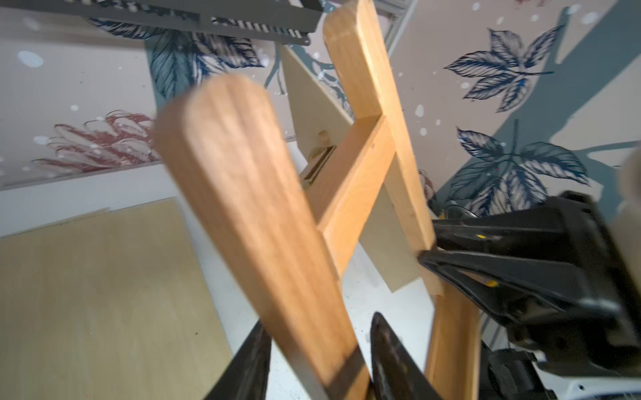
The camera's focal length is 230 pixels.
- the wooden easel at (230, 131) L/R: left
